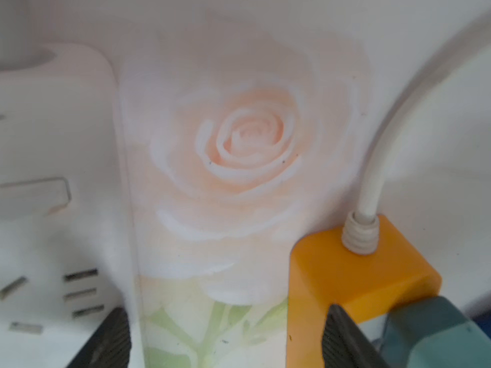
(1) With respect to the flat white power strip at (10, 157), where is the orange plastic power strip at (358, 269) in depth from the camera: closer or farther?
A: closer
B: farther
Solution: B
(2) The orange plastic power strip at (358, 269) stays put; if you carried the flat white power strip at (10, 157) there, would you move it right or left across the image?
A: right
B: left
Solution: A
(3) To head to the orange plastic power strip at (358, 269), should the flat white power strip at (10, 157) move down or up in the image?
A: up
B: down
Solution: B
